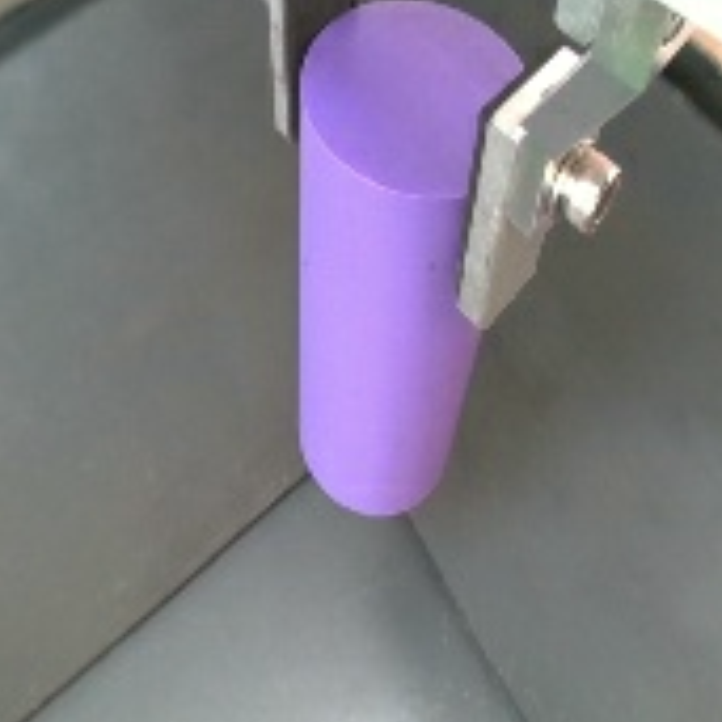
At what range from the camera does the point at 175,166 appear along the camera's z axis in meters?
0.313

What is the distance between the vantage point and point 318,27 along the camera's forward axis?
0.149 m

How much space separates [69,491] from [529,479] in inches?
8.70

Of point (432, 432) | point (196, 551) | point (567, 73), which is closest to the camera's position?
point (567, 73)

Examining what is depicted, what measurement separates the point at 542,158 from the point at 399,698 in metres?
0.271

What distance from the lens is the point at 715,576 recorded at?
26.1 centimetres

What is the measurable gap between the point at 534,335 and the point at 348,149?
0.193 meters

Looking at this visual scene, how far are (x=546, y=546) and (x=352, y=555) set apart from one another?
10.5 centimetres

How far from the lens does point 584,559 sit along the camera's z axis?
0.293 meters

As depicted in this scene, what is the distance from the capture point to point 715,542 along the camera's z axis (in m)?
0.260

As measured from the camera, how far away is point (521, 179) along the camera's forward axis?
0.111m

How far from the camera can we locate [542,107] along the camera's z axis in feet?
0.347

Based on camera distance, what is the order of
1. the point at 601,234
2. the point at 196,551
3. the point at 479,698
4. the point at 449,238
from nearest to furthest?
the point at 449,238 → the point at 601,234 → the point at 479,698 → the point at 196,551

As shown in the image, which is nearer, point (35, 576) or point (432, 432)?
point (432, 432)

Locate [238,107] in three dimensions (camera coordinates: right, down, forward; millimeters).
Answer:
(-60, -93, 319)

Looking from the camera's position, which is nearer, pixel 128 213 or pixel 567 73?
pixel 567 73

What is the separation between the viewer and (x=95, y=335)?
0.314 metres

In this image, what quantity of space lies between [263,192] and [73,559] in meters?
0.167

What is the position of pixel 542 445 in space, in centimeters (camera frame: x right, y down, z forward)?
(8.3, 2.9, 30.4)

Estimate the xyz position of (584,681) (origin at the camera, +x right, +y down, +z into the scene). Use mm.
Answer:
(98, 106, 296)

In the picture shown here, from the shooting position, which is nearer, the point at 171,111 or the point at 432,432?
the point at 432,432

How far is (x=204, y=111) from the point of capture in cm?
31.3

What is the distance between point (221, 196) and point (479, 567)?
186 millimetres
